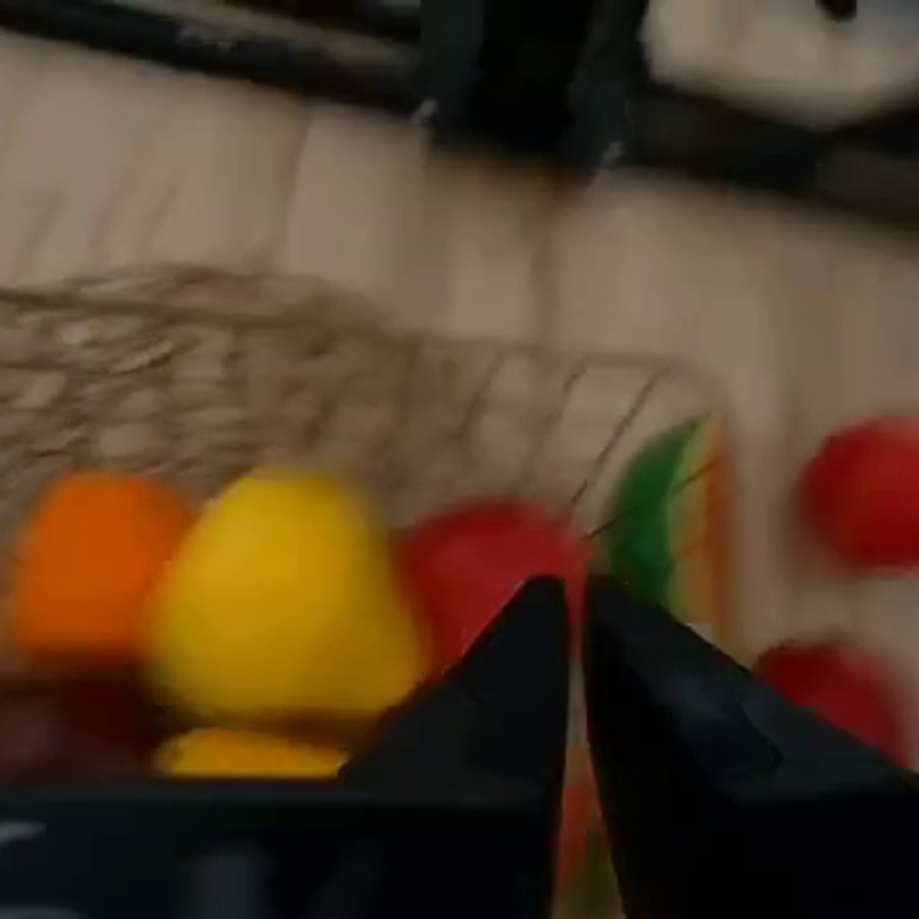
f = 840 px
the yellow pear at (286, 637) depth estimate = 25 cm.
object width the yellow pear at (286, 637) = 8 cm.
